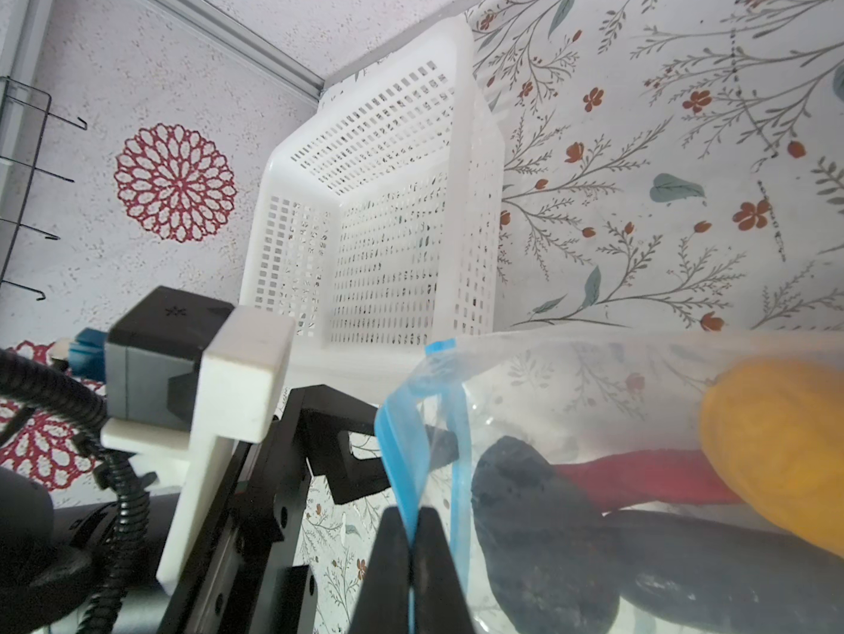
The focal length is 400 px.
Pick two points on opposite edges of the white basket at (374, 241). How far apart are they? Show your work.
True size ≈ 28.6 cm
Opposite edges: (362, 359), (387, 58)
Size in the image = √((387 − 362)² + (359 − 58)²) = 302 px
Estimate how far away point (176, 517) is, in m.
0.13
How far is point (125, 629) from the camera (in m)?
0.15
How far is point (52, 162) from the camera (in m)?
0.54
